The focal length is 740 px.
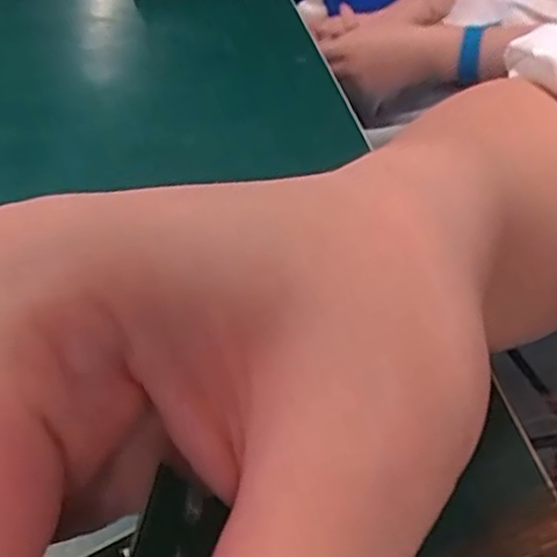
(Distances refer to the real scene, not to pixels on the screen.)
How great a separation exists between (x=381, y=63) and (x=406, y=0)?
0.176 meters

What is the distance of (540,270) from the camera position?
269 millimetres

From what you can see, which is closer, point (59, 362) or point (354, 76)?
point (59, 362)

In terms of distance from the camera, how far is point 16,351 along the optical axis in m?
0.076

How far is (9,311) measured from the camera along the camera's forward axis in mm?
78

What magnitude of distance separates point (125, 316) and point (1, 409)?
0.016m

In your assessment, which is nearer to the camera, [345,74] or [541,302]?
[541,302]

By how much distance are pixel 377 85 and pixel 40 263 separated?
2.405 ft

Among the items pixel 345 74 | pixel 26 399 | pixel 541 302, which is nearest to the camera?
pixel 26 399

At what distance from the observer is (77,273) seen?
0.080 meters

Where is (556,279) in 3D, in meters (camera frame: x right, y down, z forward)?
(0.101, 0.000, 0.270)

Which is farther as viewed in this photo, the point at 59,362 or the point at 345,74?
the point at 345,74

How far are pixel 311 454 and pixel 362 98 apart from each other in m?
0.730

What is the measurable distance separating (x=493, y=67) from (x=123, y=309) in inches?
28.02

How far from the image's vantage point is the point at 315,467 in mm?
82

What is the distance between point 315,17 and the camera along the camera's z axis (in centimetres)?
85.1

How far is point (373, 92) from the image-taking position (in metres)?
0.779

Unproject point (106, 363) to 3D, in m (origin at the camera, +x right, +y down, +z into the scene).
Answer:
(-0.019, 0.009, 0.081)

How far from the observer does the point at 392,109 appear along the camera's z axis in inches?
31.30

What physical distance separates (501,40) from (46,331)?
728 millimetres

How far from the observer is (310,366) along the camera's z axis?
0.087 metres

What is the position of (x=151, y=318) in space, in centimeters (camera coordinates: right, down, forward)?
(-1.4, 0.5, 8.3)

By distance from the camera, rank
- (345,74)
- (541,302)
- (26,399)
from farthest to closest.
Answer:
(345,74) → (541,302) → (26,399)
